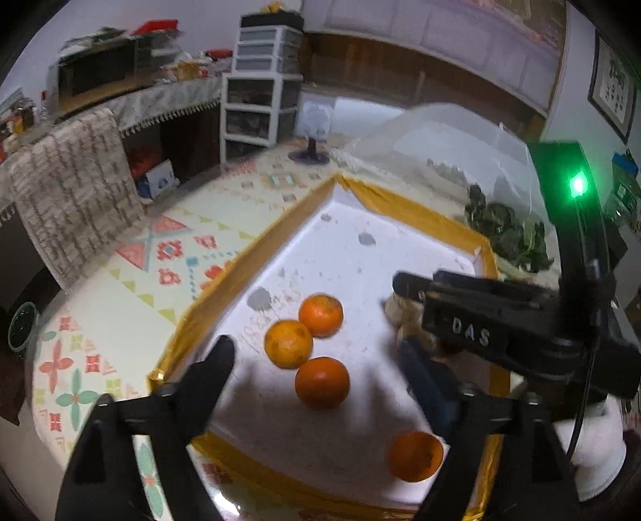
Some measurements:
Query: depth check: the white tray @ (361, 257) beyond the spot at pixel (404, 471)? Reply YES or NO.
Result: YES
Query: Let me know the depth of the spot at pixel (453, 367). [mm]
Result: 179 mm
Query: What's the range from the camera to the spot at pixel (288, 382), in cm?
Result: 15.7 cm
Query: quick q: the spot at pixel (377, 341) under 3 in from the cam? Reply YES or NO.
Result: NO
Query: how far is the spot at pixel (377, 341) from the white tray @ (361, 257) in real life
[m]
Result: 0.100 m
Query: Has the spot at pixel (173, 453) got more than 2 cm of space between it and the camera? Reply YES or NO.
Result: YES
